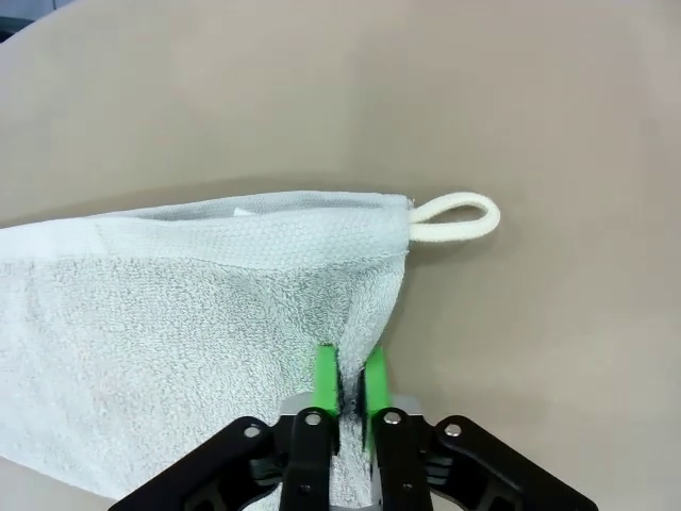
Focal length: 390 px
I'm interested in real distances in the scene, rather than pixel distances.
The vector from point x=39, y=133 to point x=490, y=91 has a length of 8.4 inches.
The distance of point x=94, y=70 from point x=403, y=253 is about 6.4 inches.
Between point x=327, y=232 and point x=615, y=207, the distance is 4.9 inches.
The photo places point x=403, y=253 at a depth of 5.4 inches.
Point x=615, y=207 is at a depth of 5.3 inches.
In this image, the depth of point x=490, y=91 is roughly 5.1 inches.
